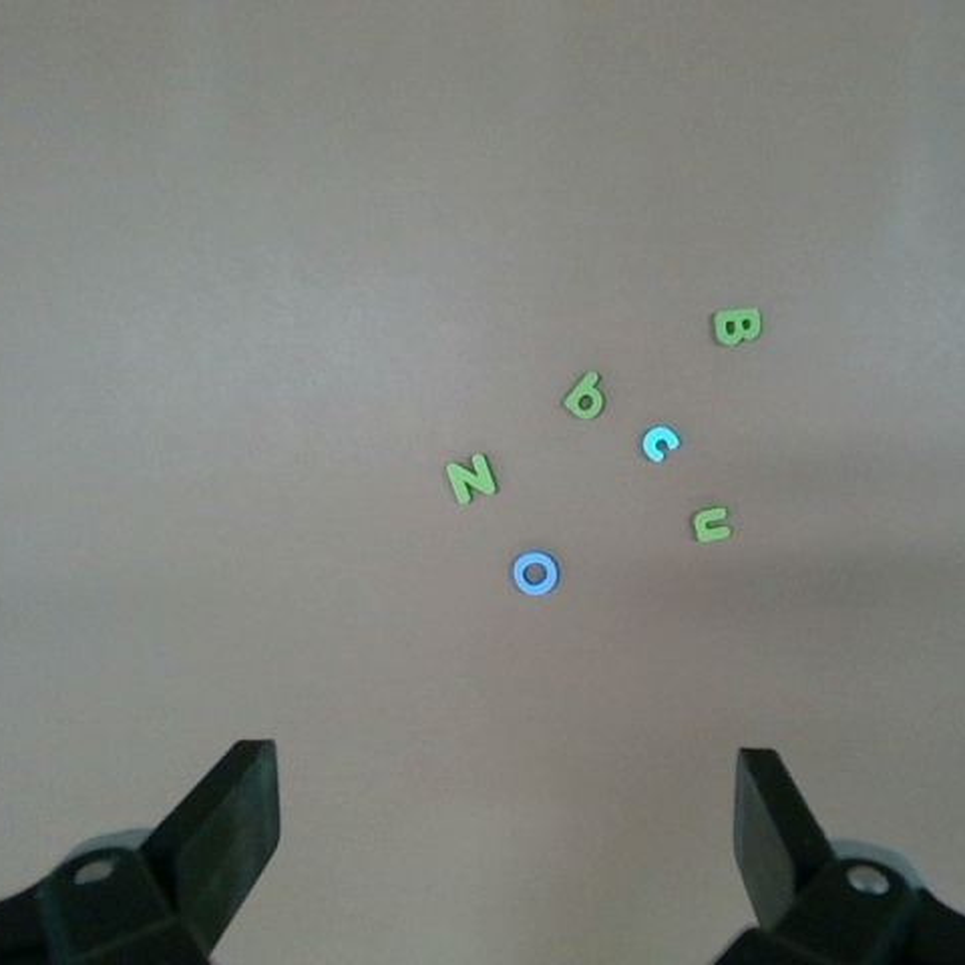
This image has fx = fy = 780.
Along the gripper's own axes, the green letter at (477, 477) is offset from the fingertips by 2.0 inches to the left, 1.4 inches up and 17.0 inches forward.
